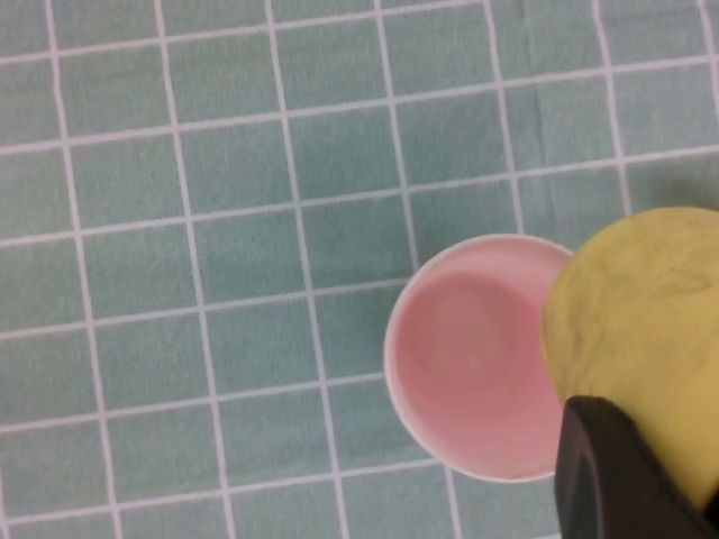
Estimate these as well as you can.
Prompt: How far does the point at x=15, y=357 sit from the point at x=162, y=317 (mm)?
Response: About 69 mm.

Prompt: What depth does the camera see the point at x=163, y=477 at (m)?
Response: About 0.311 m.

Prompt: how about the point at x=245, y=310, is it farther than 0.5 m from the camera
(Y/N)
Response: N.

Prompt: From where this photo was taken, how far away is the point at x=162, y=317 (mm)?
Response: About 318 mm.

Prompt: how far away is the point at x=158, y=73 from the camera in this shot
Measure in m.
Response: About 0.331 m.

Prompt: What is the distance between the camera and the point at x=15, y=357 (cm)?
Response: About 31.6 cm.

